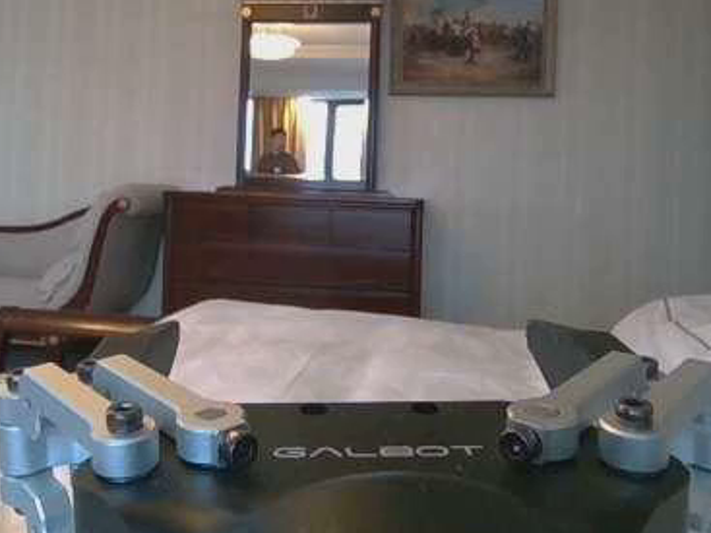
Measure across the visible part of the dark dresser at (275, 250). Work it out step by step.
True span ≈ 107.8 cm
Edges: (165, 250), (419, 252)
Span in the image = sqrt((419 - 165)^2 + (252 - 250)^2) = 254 px
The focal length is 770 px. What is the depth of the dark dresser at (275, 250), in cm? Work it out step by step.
Distance from the camera = focal length * true span / span in the image = 770 * 107.8 / 254 = 326.8 cm
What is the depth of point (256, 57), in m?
3.70
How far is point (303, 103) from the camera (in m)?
3.67
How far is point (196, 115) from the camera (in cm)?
375.4
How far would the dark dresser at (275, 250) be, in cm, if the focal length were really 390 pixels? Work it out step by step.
Distance from the camera = focal length * true span / span in the image = 390 * 107.8 / 254 = 165.5 cm
